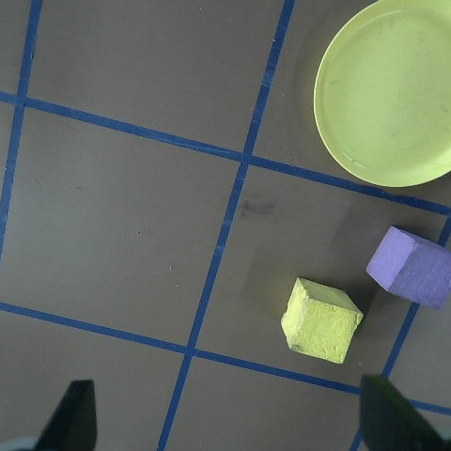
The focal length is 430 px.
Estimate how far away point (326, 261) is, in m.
0.490
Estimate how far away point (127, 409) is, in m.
0.545
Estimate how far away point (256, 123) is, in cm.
45.3
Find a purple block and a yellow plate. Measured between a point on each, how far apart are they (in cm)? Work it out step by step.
Purple block: at (413, 268), depth ≈ 42.9 cm
Yellow plate: at (403, 80), depth ≈ 43.8 cm
Gap in the image plane ≈ 18.9 cm
Depth gap = 43.8 - 42.9 = 0.9 cm
Total distance = √(gap in the image plane² + depth gap²) = √(18.9² + 0.9²) = 18.9 cm
